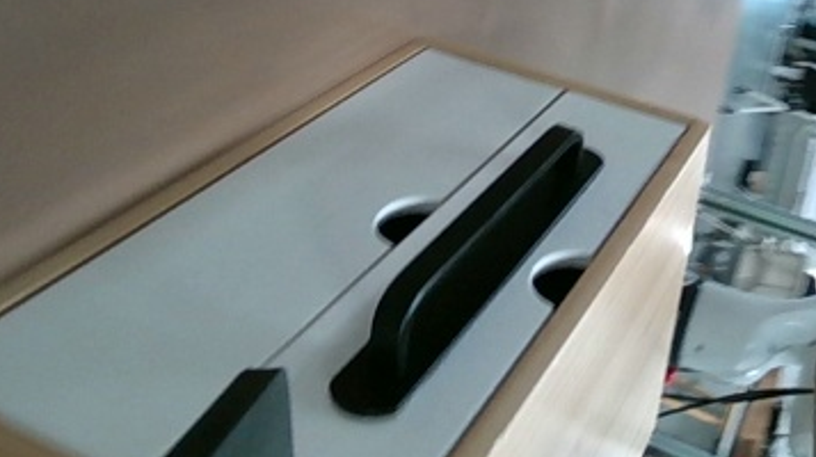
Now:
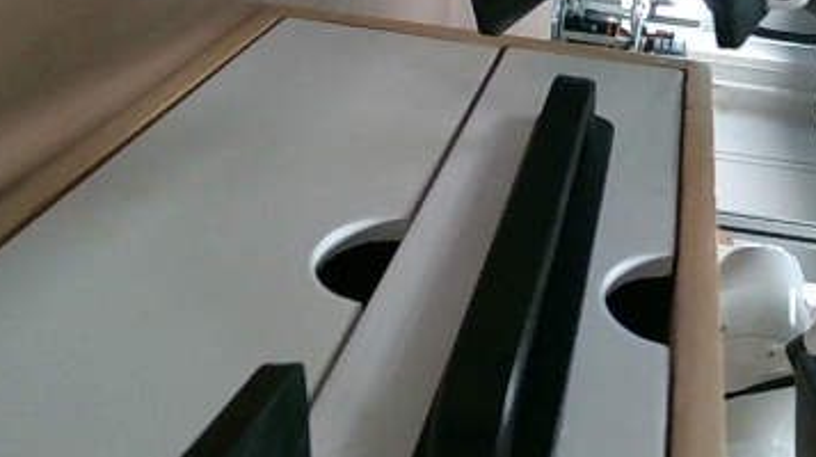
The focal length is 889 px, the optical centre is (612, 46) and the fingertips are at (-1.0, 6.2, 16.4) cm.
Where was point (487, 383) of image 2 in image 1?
[414, 296]
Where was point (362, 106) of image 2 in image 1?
[449, 121]
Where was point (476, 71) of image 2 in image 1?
[535, 106]
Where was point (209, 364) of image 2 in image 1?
[301, 264]
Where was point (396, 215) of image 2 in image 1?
[436, 198]
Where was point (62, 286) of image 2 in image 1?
[242, 208]
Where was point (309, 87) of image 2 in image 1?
[420, 104]
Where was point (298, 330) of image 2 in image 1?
[352, 255]
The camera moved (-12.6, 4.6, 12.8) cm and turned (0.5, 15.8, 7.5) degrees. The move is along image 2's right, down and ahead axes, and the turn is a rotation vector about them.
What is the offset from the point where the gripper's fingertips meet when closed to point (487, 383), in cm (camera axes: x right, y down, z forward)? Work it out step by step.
Same point in image 1: (414, 296)
Lens distortion: small
Corrected for the turn = (414, 296) rotated by (-0.5, -15.8, -7.5) degrees = (173, 374)
Shift in x = 173 − 487 = -314 px
Pixels from centre = 173 − 612 = -439 px
Depth = (focal length × move right − pixels from centre × move ahead) / shift = (889 × (-12.6) − (-439) × 12.8) / (-314) = (-11201.4 − (-5619.2)) / (-314) = -5582.2 / (-314) = 17.8 cm
Right of the camera = (x − centre x) × depth / focal length = (487 − 612) × 17.8 / 889 = -2.5 cm
Down from the camera = (y − centre y) × depth / focal length = (383 − 46) × 17.8 / 889 = 6.7 cm
From the fingertips = (right, down, depth) − fingertips = (-2.5, 6.7, 17.8) − (-1.0, 6.2, 16.4) = (-1.5, 0.5, 1.4) cm
Between the fingers? maybe
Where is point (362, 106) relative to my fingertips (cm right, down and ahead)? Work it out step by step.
Same point in image 1: (449, 121)
Lens distortion: small
Corrected for the turn = (449, 121) rotated by (-0.5, -15.8, -7.5) degrees = (189, 176)
Shift in x = 189 − 362 = -173 px
Pixels from centre = 189 − 612 = -423 px
Depth = (focal length × move right − pixels from centre × move ahead) / shift = (889 × (-12.6) − (-423) × 12.8) / (-173) = (-11201.4 − (-5414.4)) / (-173) = -5787 / (-173) = 33.5 cm
Right of the camera = (x − centre x) × depth / focal length = (362 − 612) × 33.5 / 889 = -9.4 cm
Down from the camera = (y − centre y) × depth / focal length = (106 − 46) × 33.5 / 889 = 2.3 cm
From the fingertips = (right, down, depth) − fingertips = (-9.4, 2.3, 33.5) − (-1.0, 6.2, 16.4) = (-8.4, -3.9, 17.1) cm
Between the fingers? no
